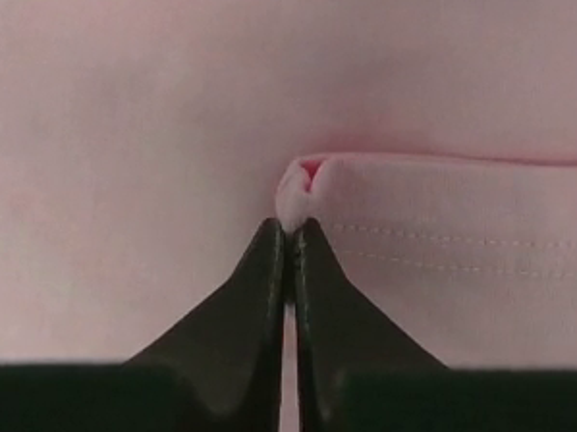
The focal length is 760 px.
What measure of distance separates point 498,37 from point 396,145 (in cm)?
2.9

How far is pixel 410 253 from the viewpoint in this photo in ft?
0.529

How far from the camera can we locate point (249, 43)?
0.493 feet

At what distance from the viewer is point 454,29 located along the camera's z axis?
141 millimetres

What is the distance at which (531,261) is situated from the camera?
15.7 cm

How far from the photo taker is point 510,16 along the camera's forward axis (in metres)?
0.138

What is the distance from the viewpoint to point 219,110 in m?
0.158

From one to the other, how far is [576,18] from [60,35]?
0.104 meters

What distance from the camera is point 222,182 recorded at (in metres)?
0.164

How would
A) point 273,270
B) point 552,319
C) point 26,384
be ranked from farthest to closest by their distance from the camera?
point 552,319
point 273,270
point 26,384

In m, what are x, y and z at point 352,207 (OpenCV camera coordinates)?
(0.013, -0.002, 0.159)

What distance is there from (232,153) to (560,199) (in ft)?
0.222

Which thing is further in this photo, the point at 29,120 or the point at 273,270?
the point at 29,120

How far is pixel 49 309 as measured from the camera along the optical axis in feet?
0.616

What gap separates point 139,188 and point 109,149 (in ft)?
0.036

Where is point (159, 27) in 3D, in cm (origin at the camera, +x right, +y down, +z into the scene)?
(-2.7, -3.9, 15.3)

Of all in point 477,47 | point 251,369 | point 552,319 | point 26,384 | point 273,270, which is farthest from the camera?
point 552,319

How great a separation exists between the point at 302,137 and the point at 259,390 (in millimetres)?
92

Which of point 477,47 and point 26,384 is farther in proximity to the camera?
point 477,47

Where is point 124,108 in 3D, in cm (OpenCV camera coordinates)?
(-3.5, -2.3, 16.2)

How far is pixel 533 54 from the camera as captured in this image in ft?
0.460

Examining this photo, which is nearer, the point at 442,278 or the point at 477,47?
the point at 477,47

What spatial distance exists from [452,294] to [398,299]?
0.46 inches
